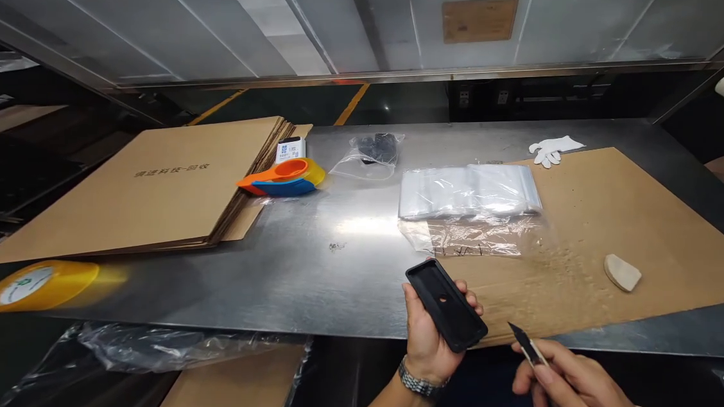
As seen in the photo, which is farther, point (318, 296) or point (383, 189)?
point (383, 189)

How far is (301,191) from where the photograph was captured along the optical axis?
600 millimetres

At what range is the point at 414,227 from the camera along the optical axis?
43.0 cm

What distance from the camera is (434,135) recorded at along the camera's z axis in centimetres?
56.7

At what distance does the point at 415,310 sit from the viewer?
240mm

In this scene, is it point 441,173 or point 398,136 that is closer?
point 441,173

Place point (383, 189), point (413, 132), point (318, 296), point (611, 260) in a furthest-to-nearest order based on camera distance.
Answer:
point (413, 132), point (383, 189), point (318, 296), point (611, 260)

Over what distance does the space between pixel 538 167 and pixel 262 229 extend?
68.4 cm

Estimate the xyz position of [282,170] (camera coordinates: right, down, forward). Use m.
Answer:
(-0.180, -0.112, 0.611)

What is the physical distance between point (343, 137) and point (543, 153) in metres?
0.605

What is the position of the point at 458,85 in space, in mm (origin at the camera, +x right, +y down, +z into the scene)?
(334, -582, 649)

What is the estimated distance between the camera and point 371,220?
0.487m

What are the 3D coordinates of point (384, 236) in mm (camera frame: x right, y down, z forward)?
(48, 93, 448)

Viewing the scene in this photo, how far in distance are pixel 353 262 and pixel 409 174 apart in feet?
0.924

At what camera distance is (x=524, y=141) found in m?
0.440

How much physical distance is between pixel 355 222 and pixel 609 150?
68.1 cm

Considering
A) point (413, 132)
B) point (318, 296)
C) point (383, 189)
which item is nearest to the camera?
point (318, 296)

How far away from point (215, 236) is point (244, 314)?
0.220m

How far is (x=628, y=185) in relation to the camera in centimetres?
27.3

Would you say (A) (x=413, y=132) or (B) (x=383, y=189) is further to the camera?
(A) (x=413, y=132)

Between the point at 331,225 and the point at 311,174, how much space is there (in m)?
0.191

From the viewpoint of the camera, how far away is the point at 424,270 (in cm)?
27.7

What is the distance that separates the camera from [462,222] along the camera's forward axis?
384mm
